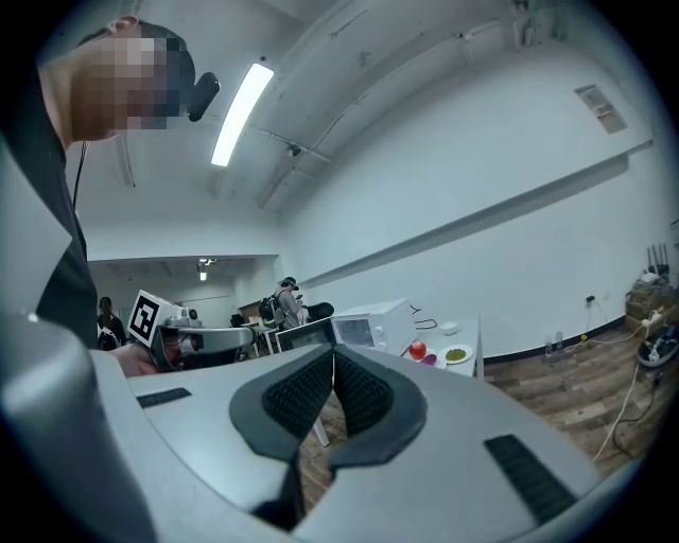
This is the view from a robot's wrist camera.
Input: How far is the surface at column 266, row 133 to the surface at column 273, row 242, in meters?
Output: 1.98 m
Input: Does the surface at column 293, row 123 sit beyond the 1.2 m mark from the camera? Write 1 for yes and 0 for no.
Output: 1
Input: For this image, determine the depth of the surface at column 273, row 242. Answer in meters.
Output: 3.09 m
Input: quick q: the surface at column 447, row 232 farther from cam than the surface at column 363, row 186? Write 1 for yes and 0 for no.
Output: 0
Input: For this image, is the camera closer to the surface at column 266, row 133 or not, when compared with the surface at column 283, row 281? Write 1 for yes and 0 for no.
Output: 1
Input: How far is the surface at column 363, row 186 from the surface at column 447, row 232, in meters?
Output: 1.14 m
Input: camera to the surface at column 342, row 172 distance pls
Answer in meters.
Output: 2.11 m
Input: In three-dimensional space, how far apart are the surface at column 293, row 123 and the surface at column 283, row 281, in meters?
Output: 2.24 m
